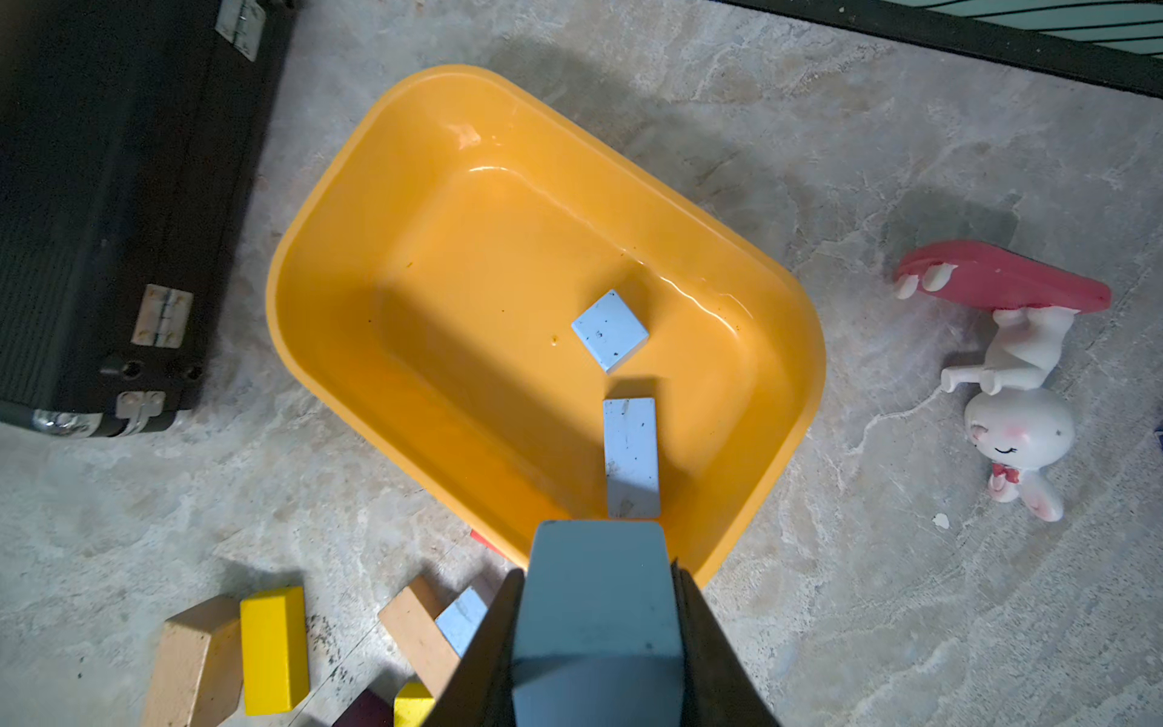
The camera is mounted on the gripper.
<question>If a card slides sideways across the lens and the wooden block at (195, 685) is still visible after the light blue cube at (611, 334) is hidden, which side did the card come from, left or right?</question>
<answer>right</answer>
<question>False or true: from the camera, it is false that the wooden block at (195, 685) is left of the light blue cube at (611, 334)?</question>
<answer>false</answer>
